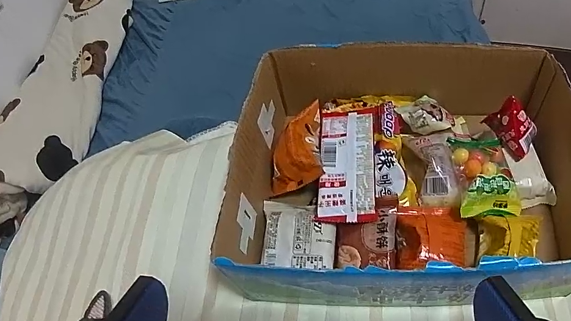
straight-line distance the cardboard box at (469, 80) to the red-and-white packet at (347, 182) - 17.5 cm
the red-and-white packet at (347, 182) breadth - 4.7 cm
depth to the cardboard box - 36.6 cm
